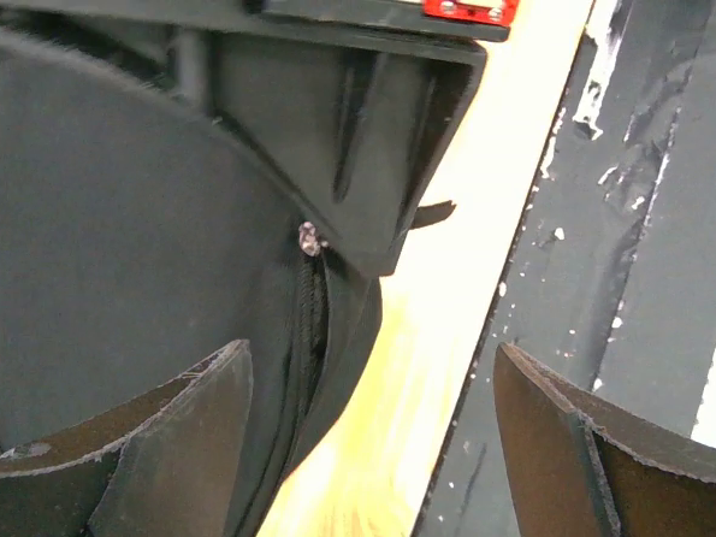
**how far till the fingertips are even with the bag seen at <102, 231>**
12.0 centimetres.

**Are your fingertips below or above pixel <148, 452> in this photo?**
Above.

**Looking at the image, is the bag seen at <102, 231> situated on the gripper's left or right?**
Left.

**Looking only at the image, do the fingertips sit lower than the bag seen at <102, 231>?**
Yes.

